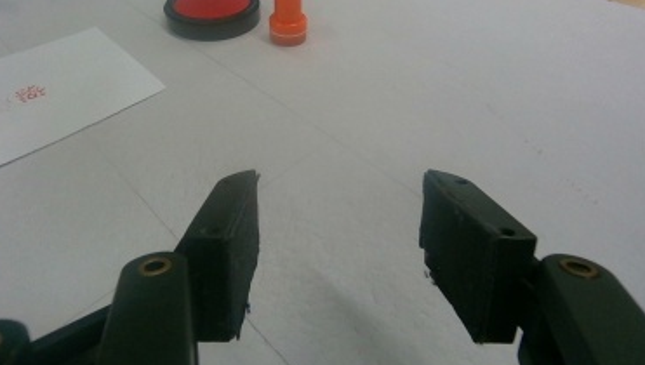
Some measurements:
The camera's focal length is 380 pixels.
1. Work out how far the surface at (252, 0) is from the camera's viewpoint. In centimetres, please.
From the viewpoint of this photo, the surface at (252, 0) is 27.4 centimetres away.
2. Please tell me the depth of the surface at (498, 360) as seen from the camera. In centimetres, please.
In camera coordinates, the surface at (498, 360) has a depth of 13.3 centimetres.
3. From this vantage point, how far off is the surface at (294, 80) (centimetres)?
The camera's distance to the surface at (294, 80) comes out to 23.3 centimetres.
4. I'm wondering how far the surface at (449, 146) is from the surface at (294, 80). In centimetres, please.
The direct distance between the surface at (294, 80) and the surface at (449, 146) works out to 10.0 centimetres.
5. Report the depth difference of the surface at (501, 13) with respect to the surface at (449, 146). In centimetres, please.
Relative to the surface at (449, 146), the surface at (501, 13) is further back by 10.8 centimetres.
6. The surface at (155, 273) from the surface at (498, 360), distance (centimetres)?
The distance separating the surface at (155, 273) and the surface at (498, 360) is roughly 12.2 centimetres.
